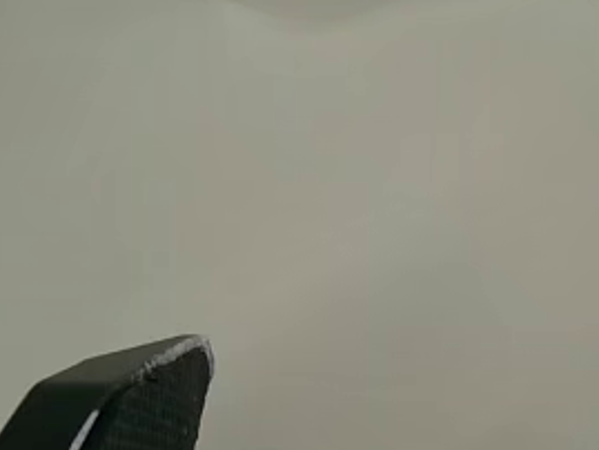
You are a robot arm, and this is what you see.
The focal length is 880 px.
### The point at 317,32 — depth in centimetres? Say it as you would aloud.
Thirty-two centimetres.

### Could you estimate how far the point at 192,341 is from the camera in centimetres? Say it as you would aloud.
Ten centimetres.

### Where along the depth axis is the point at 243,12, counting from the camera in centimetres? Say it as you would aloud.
Thirty-three centimetres.

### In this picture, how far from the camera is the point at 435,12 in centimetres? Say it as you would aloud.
Thirty-three centimetres.

